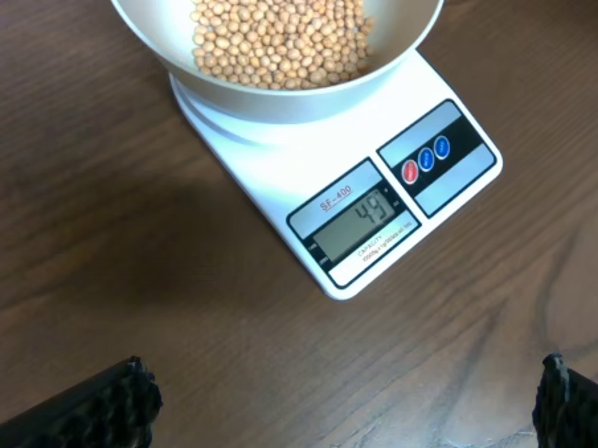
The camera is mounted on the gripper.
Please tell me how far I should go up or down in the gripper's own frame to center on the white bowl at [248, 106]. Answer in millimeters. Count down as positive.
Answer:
-39
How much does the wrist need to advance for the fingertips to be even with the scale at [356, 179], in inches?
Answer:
7.4
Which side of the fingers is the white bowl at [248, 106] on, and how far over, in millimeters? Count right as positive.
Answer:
-47
